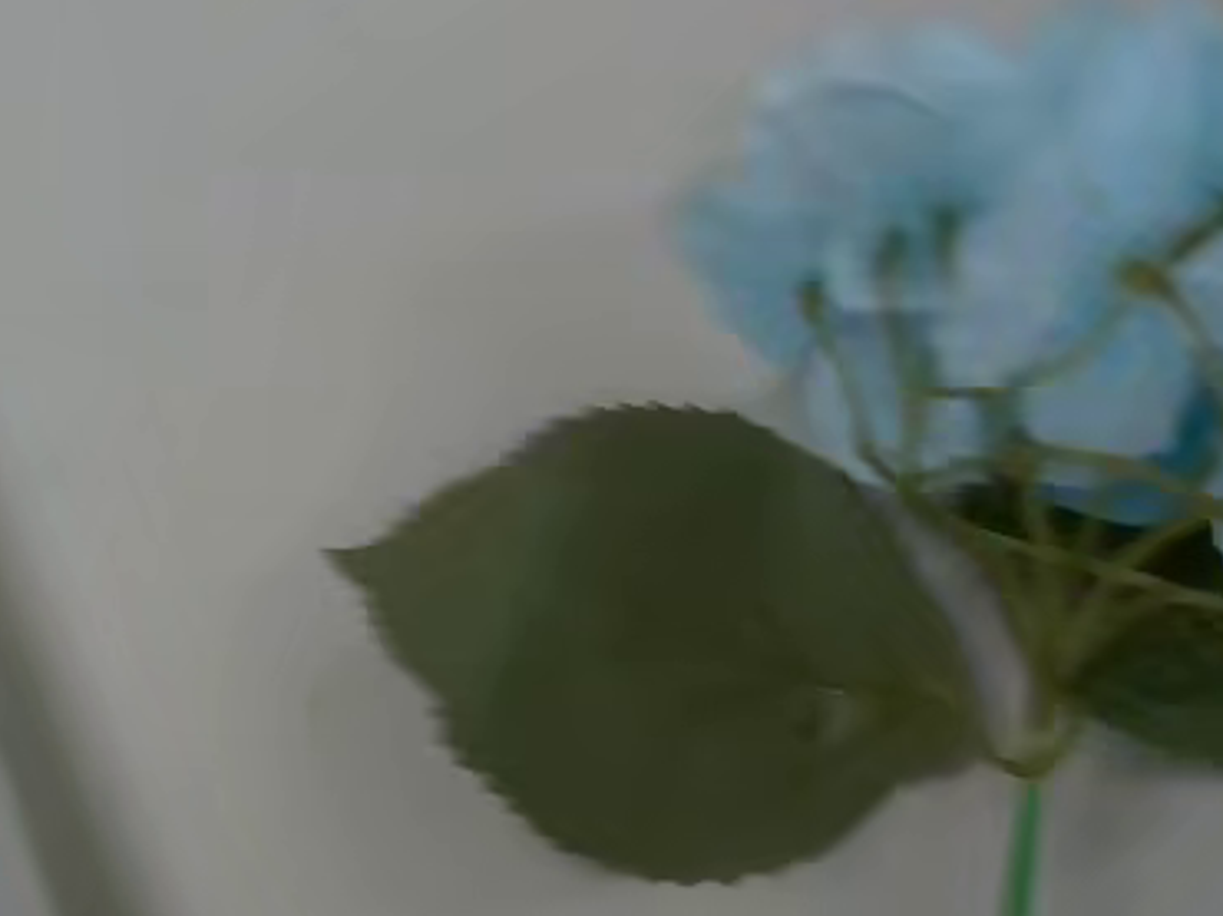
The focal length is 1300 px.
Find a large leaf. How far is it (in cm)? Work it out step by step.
Location: (629, 639)
Endpoints: (547, 435), (803, 855)
Span in the image = √((803 − 547)² + (855 − 435)²) = 492 px
Real span ≈ 9.4 cm
Depth = focal length × real span ÷ span in the image = 1300 × 9.4 ÷ 492 = 24.8 cm
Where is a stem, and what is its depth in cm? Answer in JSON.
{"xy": [1016, 911], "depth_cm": 21.8}
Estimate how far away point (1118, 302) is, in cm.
18.6
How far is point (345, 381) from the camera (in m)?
0.273
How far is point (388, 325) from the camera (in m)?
0.276
